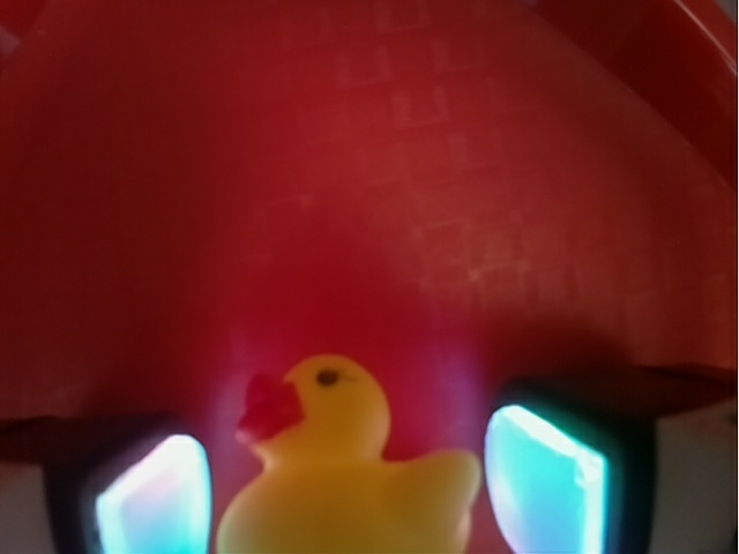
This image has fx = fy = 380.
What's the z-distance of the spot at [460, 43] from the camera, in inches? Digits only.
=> 2.8
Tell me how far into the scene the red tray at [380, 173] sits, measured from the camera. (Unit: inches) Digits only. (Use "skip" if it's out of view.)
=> 2.8
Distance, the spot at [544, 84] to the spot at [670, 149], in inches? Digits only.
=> 1.2
